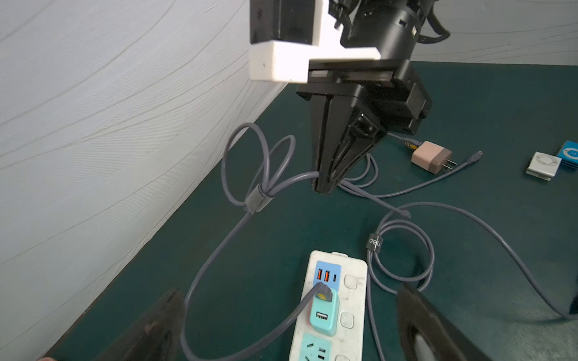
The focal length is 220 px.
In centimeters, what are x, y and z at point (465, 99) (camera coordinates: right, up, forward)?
(37.0, 16.0, 47.8)

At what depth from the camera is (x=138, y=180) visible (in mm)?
417

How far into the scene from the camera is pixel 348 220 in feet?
1.24

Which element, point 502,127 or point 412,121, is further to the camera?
point 502,127

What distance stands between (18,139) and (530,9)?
926 millimetres

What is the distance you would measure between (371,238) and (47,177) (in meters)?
0.48

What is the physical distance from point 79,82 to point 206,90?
0.22 metres

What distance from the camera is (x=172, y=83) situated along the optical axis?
0.42 meters

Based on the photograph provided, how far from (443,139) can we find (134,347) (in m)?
0.51

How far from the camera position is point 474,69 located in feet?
1.74

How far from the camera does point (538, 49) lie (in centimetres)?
51.0

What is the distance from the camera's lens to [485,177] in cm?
36.9

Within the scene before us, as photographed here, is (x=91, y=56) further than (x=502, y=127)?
No

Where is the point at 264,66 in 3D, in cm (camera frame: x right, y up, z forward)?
(-1.3, 5.7, 11.6)

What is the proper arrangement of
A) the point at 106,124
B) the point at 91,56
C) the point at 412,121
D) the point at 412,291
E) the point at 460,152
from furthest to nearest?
the point at 460,152 > the point at 106,124 > the point at 91,56 > the point at 412,121 > the point at 412,291

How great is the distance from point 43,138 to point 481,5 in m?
0.86

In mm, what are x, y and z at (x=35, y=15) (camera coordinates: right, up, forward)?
(-314, 191, 257)

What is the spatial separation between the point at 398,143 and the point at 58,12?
0.56 meters

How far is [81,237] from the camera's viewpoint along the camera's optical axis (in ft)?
1.20

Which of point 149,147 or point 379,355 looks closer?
point 379,355

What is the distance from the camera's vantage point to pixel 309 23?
0.12m

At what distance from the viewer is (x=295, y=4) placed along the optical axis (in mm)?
116

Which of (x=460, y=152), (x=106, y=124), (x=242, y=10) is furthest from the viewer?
(x=242, y=10)
